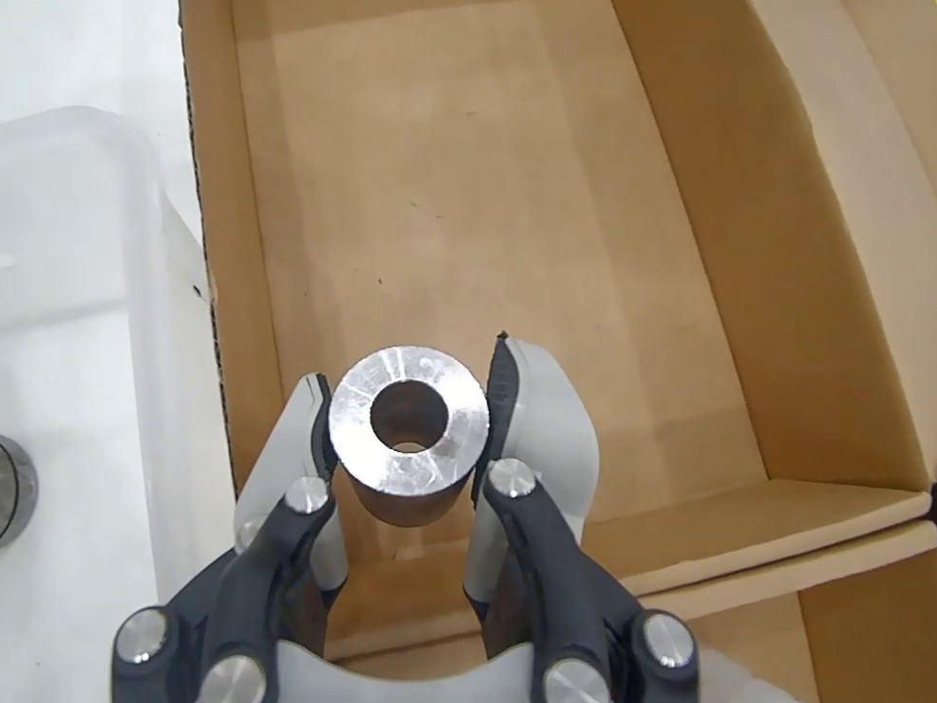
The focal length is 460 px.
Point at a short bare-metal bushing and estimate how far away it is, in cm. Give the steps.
Pixel: (400, 478)
Edge pixels: (334, 393), (472, 468)
Apparent size = √((472 - 334)² + (468 - 393)²) = 157 px
Physical size ≈ 3.7 cm
Depth = focal length · physical size / apparent size = 460 · 3.7 / 157 = 10.8 cm
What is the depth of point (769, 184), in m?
0.17
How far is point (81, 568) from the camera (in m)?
0.19
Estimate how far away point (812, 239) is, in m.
0.16
